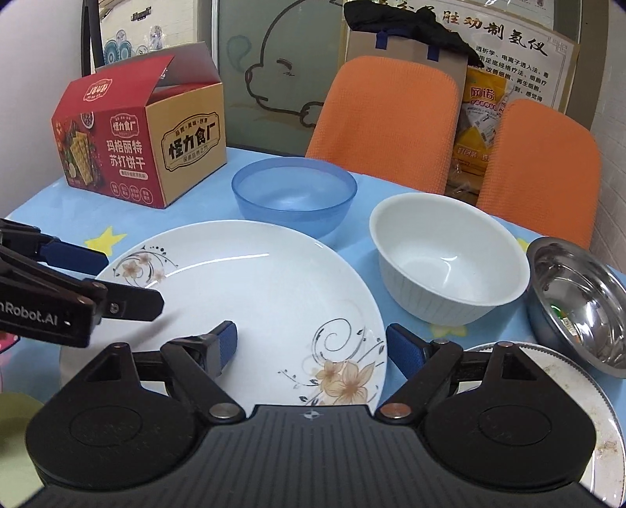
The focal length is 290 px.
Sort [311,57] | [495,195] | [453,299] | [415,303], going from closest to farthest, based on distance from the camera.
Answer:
[453,299] → [415,303] → [495,195] → [311,57]

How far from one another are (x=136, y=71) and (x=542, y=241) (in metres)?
0.40

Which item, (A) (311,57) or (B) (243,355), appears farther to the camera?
(A) (311,57)

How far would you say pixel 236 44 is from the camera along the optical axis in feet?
3.76

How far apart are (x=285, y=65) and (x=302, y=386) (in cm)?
139.6

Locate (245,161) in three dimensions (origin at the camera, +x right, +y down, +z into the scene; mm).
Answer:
(-88, -121, 355)

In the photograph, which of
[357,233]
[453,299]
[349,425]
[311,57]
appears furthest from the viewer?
[311,57]

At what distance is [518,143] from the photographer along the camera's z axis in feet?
1.81

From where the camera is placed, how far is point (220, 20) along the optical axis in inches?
42.54

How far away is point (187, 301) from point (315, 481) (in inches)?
5.71

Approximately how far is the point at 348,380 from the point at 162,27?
6.753ft

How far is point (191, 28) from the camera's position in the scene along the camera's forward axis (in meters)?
1.16

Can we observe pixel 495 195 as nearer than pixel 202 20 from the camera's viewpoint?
Yes

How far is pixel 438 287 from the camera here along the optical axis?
20.3 cm

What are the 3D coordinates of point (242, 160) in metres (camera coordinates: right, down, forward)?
(-0.093, -0.124, 0.358)

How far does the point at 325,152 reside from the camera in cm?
74.0

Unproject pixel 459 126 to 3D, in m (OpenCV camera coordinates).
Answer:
(0.509, -0.454, 0.858)

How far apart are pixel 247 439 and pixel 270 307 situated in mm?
115

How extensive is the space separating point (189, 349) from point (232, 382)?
0.05m

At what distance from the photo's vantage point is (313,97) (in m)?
1.20

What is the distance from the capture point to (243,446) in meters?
0.04

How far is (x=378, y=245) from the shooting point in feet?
0.51
